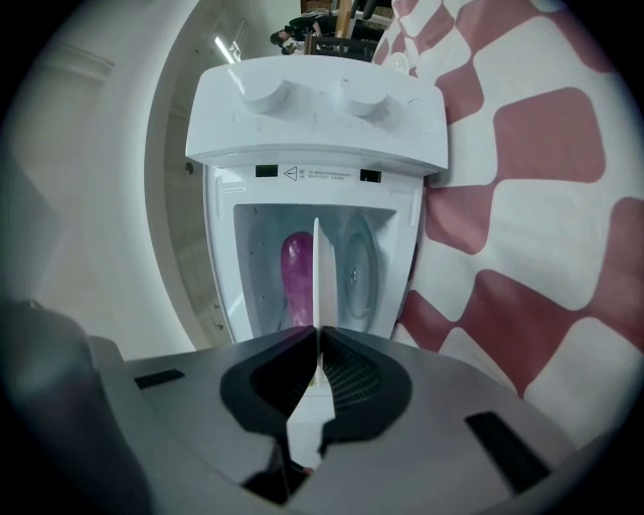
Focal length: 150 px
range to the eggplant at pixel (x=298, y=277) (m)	0.13
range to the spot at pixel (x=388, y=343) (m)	0.08
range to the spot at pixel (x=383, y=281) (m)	0.18
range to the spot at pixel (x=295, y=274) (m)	0.13
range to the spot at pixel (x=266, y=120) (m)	0.09
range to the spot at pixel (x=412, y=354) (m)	0.06
